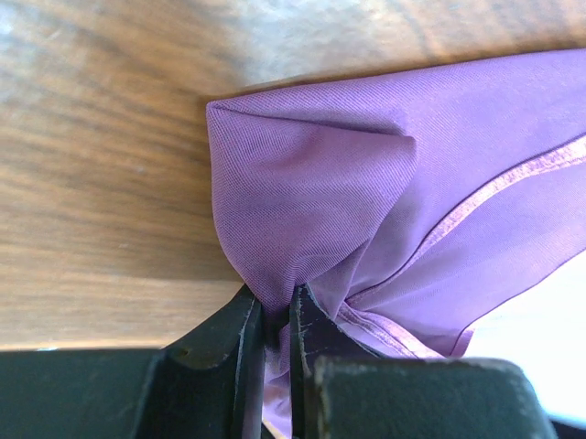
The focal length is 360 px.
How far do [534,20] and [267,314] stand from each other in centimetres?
12.1

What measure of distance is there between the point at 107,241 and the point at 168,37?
2.60 inches

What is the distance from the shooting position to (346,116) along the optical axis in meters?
0.10

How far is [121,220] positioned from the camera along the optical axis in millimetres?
107

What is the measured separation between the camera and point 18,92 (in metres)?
0.07

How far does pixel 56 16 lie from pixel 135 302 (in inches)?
3.90

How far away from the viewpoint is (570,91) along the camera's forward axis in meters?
0.13

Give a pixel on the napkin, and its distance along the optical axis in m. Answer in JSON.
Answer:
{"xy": [311, 192], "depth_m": 0.111}

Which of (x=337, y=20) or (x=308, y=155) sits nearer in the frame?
(x=337, y=20)

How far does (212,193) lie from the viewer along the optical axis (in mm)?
106

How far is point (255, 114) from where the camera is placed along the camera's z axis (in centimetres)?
9.6

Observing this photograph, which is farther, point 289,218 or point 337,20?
point 289,218

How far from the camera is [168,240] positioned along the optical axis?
0.390 ft

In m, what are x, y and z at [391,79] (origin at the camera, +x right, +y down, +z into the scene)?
(0.026, -0.040, 0.100)

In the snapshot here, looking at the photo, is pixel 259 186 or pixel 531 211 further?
pixel 531 211

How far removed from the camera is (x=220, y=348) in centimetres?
7.6

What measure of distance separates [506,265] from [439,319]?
0.196 ft

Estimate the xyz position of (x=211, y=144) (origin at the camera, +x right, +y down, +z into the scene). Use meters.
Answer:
(-0.024, -0.021, 0.096)
